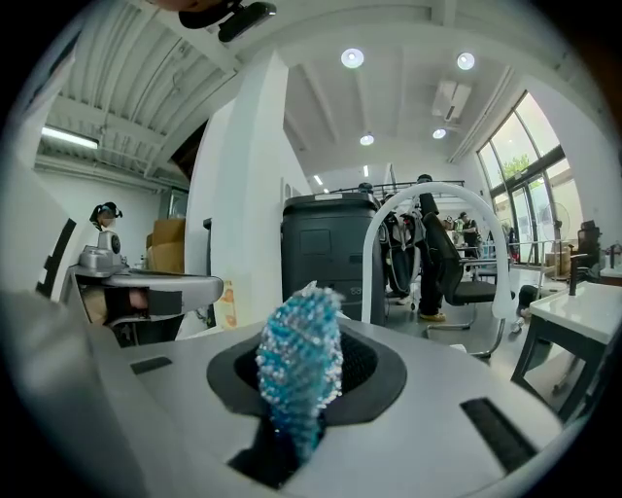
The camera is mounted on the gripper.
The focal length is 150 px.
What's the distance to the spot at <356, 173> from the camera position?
5269 millimetres.
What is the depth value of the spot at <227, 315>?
343 millimetres.
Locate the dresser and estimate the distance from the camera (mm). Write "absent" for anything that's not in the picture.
absent
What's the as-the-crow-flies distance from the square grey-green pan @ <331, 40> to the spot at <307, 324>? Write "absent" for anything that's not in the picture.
absent
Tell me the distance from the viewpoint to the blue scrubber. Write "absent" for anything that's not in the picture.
46 millimetres.
